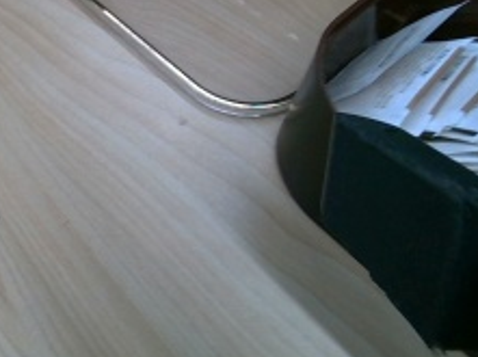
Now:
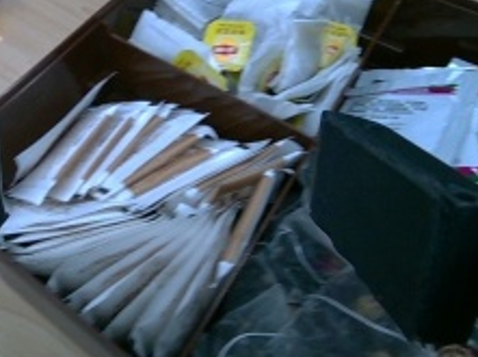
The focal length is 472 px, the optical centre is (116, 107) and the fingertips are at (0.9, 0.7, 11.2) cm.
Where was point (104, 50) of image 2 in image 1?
out of view
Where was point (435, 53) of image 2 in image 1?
out of view
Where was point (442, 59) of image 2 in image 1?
out of view
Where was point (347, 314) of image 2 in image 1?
out of view
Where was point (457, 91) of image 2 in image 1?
out of view
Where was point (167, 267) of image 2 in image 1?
out of view
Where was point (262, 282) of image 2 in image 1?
out of view
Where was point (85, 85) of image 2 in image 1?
[409, 13]
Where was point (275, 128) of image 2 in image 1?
out of view
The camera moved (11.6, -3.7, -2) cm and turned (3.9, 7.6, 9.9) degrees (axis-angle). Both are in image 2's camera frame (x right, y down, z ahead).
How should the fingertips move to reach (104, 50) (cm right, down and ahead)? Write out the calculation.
In image 1: out of view, so can't triangulate
Depth by eye ≈ 26.3 cm
Right of the camera = (x - centre x) · depth / focal length = (104 - 116) · 26.3 / 472 = -0.7 cm
Down from the camera = (y - centre y) · depth / focal length = (50 - 107) · 26.3 / 472 = -3.2 cm
Offset = (right, down, depth) - fingertips = (-0.7, -3.2, 26.3) - (0.9, 0.7, 11.2) = (-1.6, -3.9, 15.1) cm
If I closed now, would that point be between the fingertips? no
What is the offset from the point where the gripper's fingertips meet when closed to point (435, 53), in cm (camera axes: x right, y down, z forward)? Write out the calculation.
In image 1: out of view, so can't triangulate
Depth by eye ≈ 27.8 cm
Right of the camera ≈ 19.0 cm
Down from the camera ≈ -3.3 cm
Offset = (right, down, depth) - fingertips = (19.0, -3.3, 27.8) - (0.9, 0.7, 11.2) = (18.1, -4.0, 16.6) cm
If I closed now, would that point be between the fingertips? no
